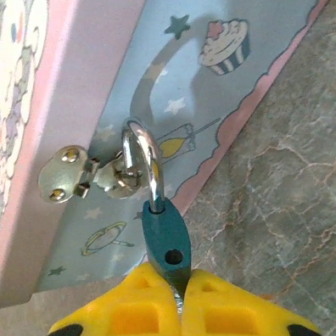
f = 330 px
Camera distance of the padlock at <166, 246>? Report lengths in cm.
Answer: 8.9 centimetres
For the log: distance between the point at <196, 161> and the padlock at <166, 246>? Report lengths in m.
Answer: 0.047 metres
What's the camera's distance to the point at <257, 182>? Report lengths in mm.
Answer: 121 millimetres
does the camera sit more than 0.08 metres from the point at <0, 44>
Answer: Yes
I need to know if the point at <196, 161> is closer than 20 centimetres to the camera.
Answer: Yes
